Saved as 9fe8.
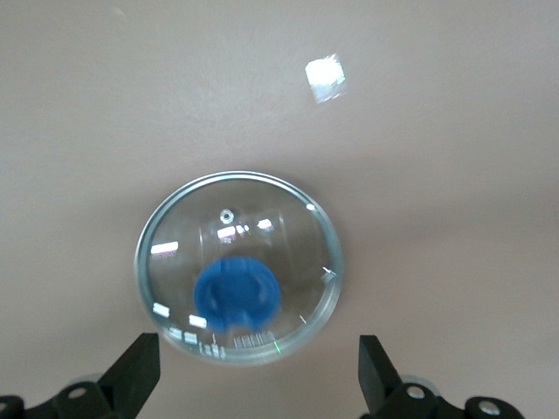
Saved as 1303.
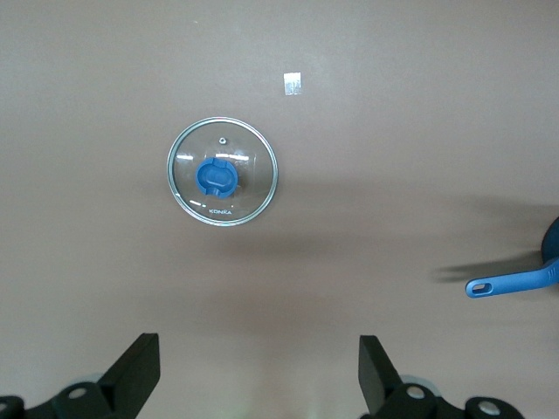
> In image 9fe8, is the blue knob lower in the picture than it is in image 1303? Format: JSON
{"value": "yes"}
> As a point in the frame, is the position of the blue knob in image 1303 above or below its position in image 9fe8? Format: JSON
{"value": "above"}
